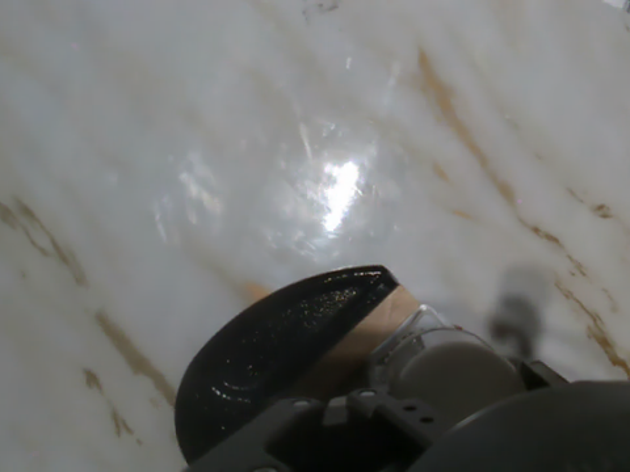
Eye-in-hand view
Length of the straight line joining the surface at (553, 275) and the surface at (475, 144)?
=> Approx. 8.2cm
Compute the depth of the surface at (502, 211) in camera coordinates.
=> Approx. 31.3cm
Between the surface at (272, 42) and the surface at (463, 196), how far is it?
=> Approx. 13.0cm
